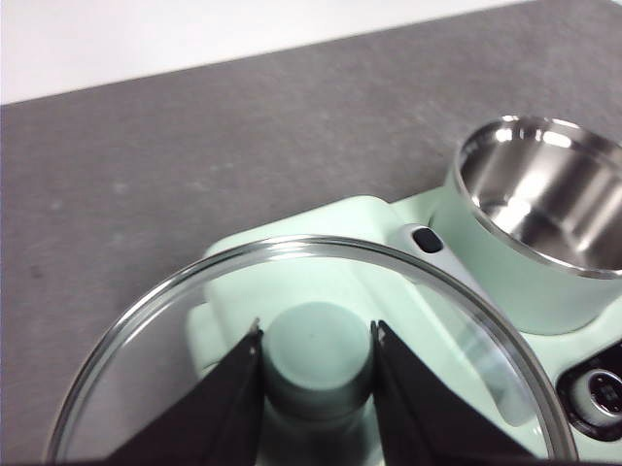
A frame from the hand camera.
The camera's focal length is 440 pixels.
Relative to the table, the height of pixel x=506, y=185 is 90 mm.
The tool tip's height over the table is 244 mm.
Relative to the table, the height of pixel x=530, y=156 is 117 mm.
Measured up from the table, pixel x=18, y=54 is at 63 mm.
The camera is 359 mm above the table.
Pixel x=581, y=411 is 57 mm above the table.
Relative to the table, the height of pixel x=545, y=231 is 63 mm.
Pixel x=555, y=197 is 86 mm above the table.
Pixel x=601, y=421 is 61 mm above the table.
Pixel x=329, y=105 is 0 mm above the table.
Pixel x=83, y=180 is 0 mm above the table.
